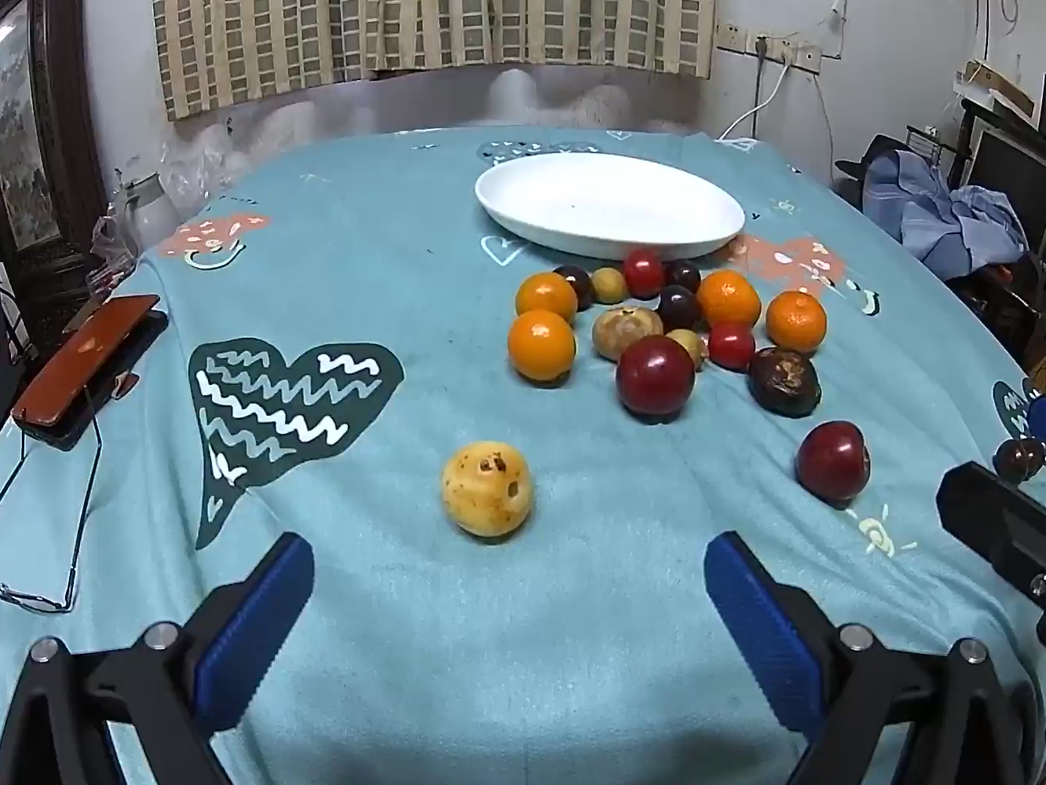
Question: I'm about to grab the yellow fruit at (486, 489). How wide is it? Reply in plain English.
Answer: Best guess: 38 millimetres.

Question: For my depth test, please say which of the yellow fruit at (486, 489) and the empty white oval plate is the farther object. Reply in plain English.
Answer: The empty white oval plate is more distant.

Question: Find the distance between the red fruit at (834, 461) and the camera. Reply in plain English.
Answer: About 186 millimetres.

